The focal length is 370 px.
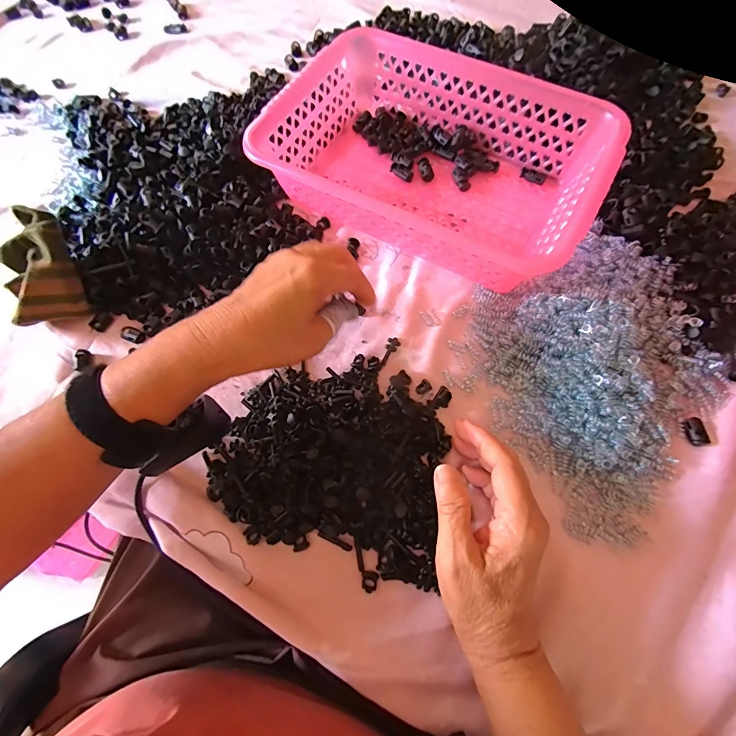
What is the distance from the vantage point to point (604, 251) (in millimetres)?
356

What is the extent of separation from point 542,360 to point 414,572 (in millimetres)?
200

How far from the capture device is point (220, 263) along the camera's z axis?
370 millimetres

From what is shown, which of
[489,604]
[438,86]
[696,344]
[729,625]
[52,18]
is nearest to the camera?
[489,604]

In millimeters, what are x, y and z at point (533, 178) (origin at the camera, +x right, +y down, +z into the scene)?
(178, -205, 403)

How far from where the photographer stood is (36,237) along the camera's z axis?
33.4 cm

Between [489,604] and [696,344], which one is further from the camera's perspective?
[696,344]

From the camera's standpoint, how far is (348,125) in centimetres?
44.2

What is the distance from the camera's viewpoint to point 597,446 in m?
0.295

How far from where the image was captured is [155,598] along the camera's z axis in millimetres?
337

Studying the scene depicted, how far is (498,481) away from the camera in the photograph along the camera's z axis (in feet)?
0.817

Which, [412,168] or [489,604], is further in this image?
[412,168]

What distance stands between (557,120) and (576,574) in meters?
0.410

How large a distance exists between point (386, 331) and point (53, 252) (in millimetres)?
310

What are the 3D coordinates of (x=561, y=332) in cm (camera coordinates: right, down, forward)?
(16.5, -3.0, 31.8)

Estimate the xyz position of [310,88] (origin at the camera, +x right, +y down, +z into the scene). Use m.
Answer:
(-0.058, -0.284, 0.379)

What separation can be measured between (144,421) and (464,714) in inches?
11.37

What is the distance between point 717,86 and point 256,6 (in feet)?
2.025

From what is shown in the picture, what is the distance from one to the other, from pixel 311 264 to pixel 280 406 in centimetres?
13.1

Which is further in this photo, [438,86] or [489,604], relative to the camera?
[438,86]

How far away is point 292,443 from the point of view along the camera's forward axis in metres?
0.305

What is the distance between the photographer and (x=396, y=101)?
1.413ft

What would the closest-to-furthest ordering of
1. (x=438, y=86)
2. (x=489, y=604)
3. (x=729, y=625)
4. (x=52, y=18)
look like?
1. (x=489, y=604)
2. (x=729, y=625)
3. (x=438, y=86)
4. (x=52, y=18)
